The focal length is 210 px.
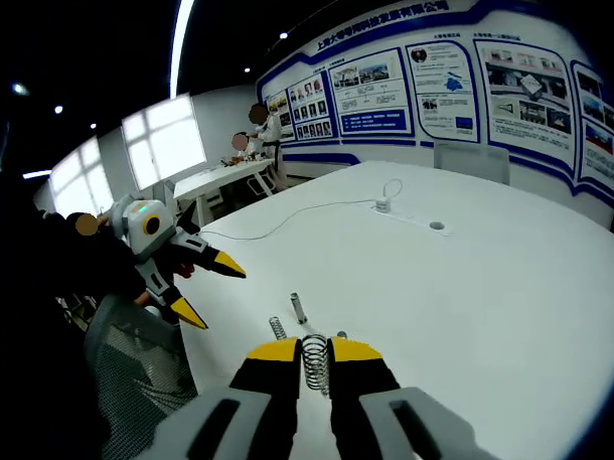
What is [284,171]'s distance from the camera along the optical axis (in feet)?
8.705

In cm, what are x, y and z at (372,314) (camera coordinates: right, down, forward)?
(9.9, 12.8, 29.1)

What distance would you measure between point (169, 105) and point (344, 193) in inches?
182.44

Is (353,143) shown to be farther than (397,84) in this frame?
Yes

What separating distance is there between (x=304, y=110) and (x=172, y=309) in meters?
3.730

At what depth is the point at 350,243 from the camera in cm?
47.9

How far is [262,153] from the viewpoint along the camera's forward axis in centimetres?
242.6

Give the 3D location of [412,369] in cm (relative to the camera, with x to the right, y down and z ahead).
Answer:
(12.8, 17.2, 19.5)

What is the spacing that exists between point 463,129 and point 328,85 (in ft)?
6.443

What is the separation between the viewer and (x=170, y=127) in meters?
3.389

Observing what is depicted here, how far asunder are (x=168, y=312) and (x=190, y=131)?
15.545 ft

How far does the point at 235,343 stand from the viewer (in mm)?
288

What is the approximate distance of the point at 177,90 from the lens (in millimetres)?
3093

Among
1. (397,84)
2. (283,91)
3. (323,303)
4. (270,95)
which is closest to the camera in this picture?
(323,303)

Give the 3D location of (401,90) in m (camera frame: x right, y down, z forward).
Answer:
(0.999, -1.539, 1.769)

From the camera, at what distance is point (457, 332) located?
216 mm

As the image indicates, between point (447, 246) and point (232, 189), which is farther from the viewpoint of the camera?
point (232, 189)

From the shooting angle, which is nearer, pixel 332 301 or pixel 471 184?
pixel 332 301

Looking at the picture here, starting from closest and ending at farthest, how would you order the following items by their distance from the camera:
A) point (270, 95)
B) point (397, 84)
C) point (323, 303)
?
point (323, 303) < point (397, 84) < point (270, 95)

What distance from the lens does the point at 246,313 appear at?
345 mm

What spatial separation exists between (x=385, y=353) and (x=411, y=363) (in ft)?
0.127

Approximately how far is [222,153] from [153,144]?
64.68 inches

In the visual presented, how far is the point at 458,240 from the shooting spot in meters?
0.393
